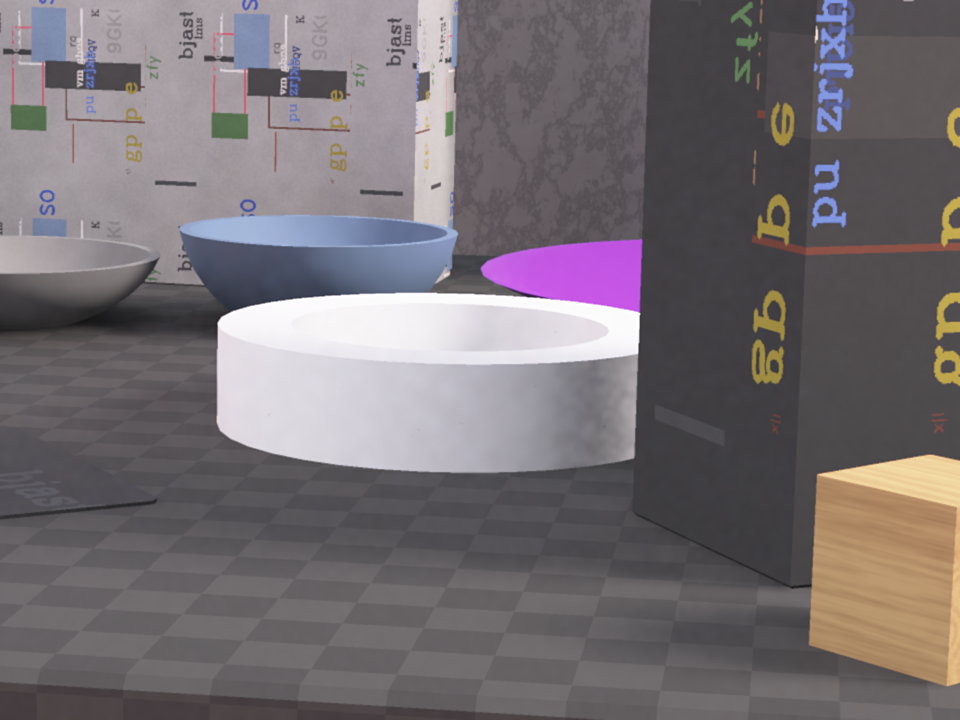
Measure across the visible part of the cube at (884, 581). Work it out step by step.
Actual size ≈ 3.5 cm
Edge pixels: (884, 463), (884, 667)
Apparent size = 667 − 463 = 204 px
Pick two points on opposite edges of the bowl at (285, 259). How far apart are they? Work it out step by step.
Actual size ≈ 7.7 cm
Edge pixels: (193, 268), (454, 243)
Apparent size = √((454 − 193)² + (268 − 243)²) = 262 px
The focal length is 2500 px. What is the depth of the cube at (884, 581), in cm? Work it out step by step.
Depth = focal length × actual size ÷ apparent size = 2500 × 3.5 ÷ 204 = 42.9 cm
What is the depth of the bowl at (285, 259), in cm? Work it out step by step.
Depth = focal length × actual size ÷ apparent size = 2500 × 7.7 ÷ 262 = 73.5 cm
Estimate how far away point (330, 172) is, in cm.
81.1
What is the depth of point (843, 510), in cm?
40.8
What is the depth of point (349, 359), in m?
0.546
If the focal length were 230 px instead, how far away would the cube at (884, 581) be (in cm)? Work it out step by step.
Depth = focal length × actual size ÷ apparent size = 230 × 3.5 ÷ 204 = 3.9 cm
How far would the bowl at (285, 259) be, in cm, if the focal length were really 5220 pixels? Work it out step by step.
Depth = focal length × actual size ÷ apparent size = 5220 × 7.7 ÷ 262 = 153.4 cm
